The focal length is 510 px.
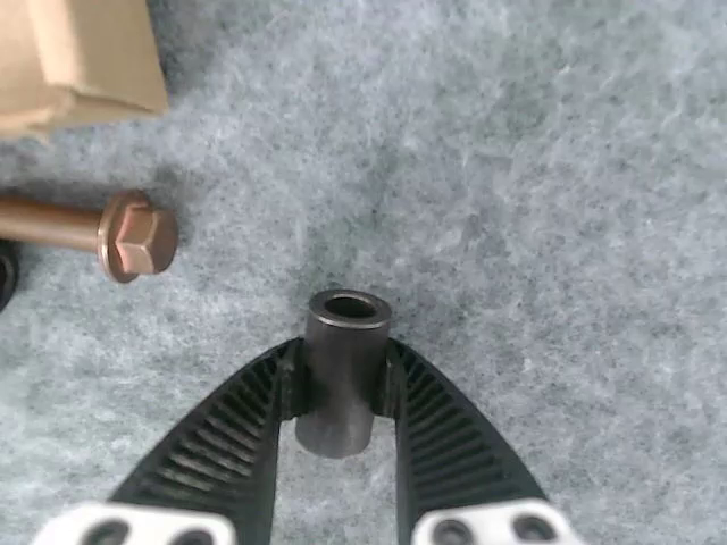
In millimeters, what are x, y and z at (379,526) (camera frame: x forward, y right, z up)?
(149, 6, -74)

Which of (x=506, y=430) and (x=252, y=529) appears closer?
(x=252, y=529)

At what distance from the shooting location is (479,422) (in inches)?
3.76

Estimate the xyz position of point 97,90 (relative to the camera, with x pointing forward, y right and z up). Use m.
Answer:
(0.089, -0.045, 0.030)

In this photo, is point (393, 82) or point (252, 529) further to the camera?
point (393, 82)

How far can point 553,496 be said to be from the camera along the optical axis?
0.478ft

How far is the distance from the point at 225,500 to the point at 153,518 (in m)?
0.01

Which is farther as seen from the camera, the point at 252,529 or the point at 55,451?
the point at 55,451

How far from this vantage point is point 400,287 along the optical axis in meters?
0.13

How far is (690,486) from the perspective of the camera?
14.5 cm

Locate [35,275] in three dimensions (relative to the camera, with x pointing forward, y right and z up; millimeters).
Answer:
(132, -83, -2)

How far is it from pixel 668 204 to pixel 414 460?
0.09 m

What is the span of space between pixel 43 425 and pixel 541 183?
146 millimetres

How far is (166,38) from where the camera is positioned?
0.12 metres

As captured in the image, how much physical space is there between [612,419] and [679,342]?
27 mm

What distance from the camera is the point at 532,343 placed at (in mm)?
135

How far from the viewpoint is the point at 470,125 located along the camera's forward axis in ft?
0.40

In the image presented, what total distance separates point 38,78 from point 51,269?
0.05 metres

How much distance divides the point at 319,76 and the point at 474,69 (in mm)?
36

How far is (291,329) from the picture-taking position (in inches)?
5.29

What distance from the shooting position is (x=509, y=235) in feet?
0.42
